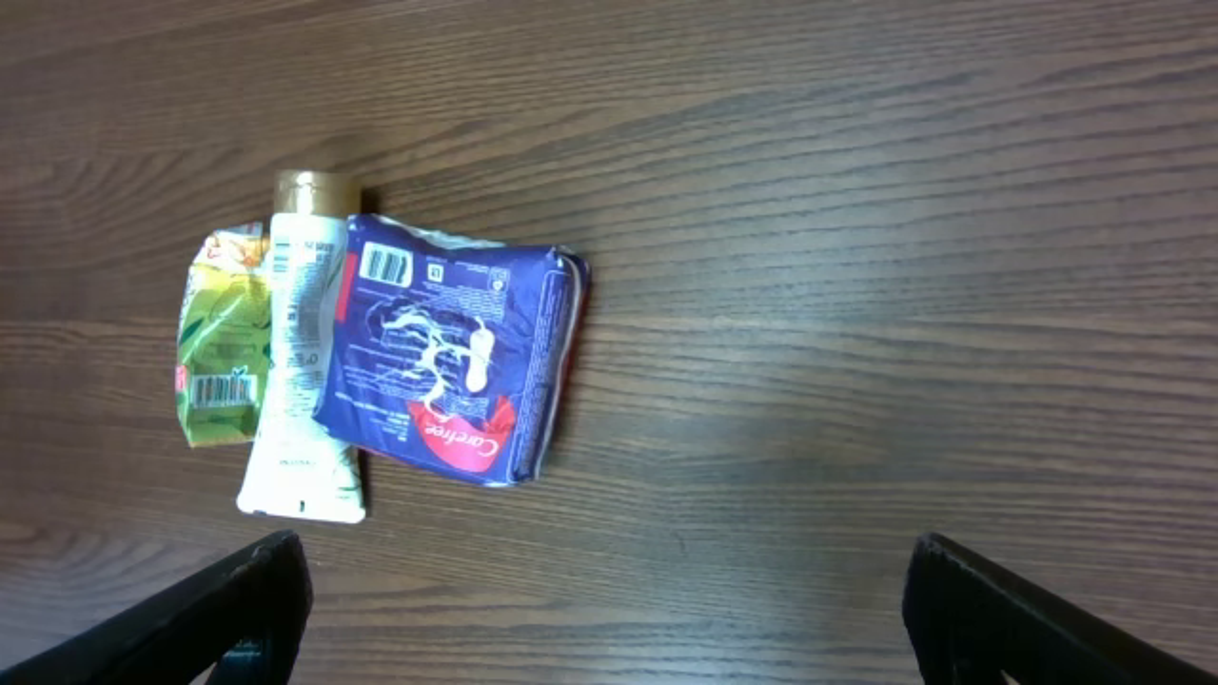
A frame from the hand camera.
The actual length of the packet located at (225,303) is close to 13.1 cm.
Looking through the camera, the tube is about 37.3 cm away.
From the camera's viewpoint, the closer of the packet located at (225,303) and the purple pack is the purple pack.
